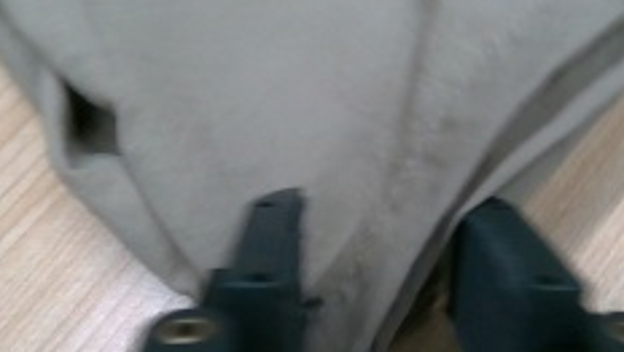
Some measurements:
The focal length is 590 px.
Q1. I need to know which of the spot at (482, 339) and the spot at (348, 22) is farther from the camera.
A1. The spot at (348, 22).

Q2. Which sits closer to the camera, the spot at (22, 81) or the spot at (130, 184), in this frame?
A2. The spot at (130, 184).

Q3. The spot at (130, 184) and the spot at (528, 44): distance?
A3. About 3.5 in.

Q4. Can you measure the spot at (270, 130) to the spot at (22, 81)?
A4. About 2.9 in.

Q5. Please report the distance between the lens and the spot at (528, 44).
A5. About 4.7 in.

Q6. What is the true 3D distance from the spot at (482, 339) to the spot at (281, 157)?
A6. About 2.4 in.

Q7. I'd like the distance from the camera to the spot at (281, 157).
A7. About 4.9 in.

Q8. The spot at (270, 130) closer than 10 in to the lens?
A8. Yes.

